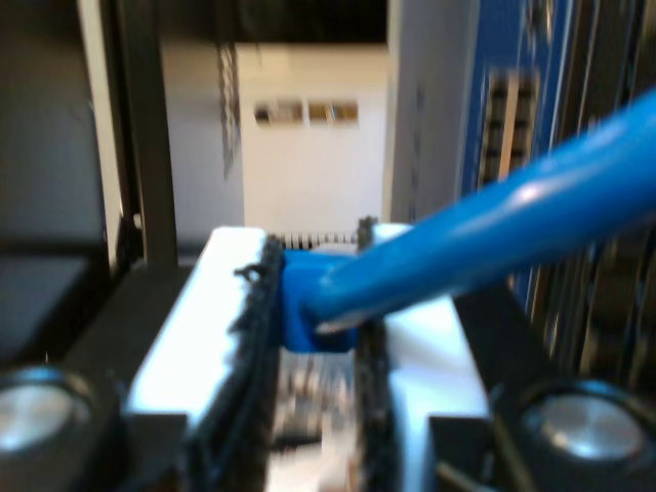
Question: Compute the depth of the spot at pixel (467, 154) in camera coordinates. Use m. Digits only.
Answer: 0.330

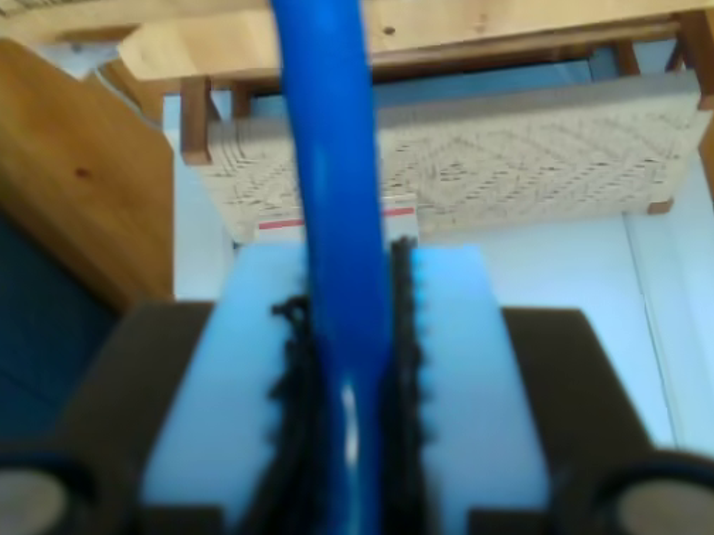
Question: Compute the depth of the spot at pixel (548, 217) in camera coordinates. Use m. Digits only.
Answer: 1.767

